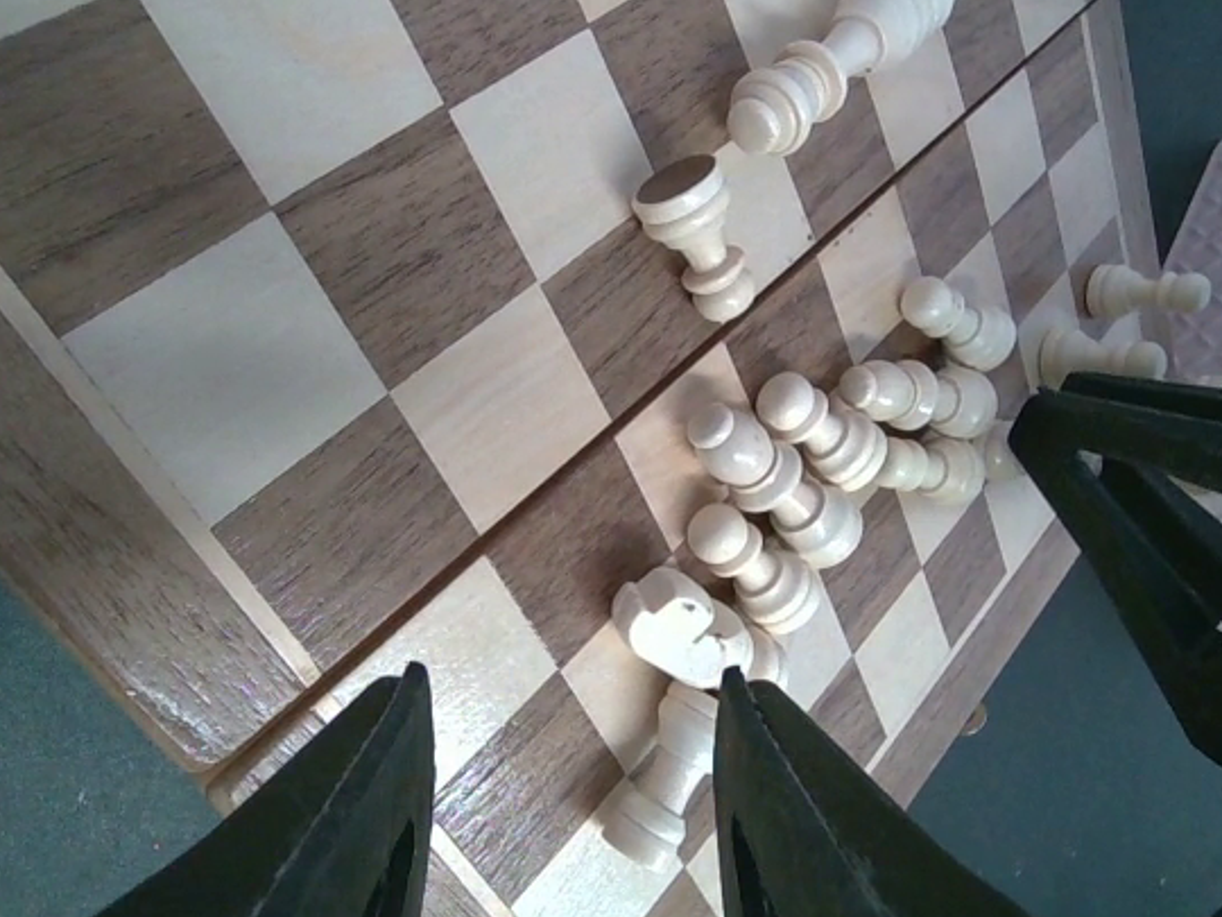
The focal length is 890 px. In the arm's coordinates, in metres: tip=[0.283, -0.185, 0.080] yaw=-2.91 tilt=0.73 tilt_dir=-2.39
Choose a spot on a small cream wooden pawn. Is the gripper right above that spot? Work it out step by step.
Small cream wooden pawn: at (682, 207)
Spot straight below the gripper: (388, 613)
Gap right in the image ≈ 0.044 m
Gap up in the image ≈ 0.061 m
Image right, in the arm's axes = (cos(yaw), sin(yaw)) = (cos(-2.91), sin(-2.91)) = (-0.973, -0.230)
Image up, in the arm's axes = (-sin(yaw), cos(yaw)) = (0.230, -0.973)
Move = gap right · image right + gap up · image up = 0.044 · (-0.973, -0.230) + 0.061 · (0.230, -0.973) = (-0.029, -0.069) m
New position = tip + move = (0.283, -0.185) + (-0.029, -0.069) = (0.254, -0.254) m
Length of the move = √((-0.029)² + (-0.069)²) = 0.075 m
Lined up (within 0.02 m)? 0.075 ≥ 0.02, so no
